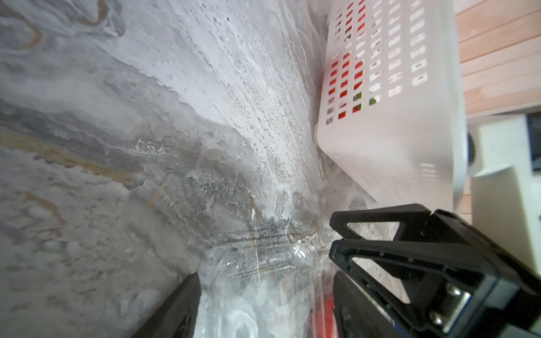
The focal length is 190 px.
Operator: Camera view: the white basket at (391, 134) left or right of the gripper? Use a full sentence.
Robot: Compared with the jaws, the white basket at (391, 134) is off to the right.
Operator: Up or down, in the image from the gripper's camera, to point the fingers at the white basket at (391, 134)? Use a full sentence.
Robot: In image space, the end effector points at the white basket at (391, 134) after moving up.
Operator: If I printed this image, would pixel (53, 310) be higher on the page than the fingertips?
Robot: No.
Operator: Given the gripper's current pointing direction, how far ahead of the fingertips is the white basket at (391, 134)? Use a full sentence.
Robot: The axial distance from the jaws to the white basket at (391, 134) is 6.5 cm.
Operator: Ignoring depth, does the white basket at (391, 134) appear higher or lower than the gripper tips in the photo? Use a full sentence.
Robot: In the photo, the white basket at (391, 134) appears higher than the gripper tips.
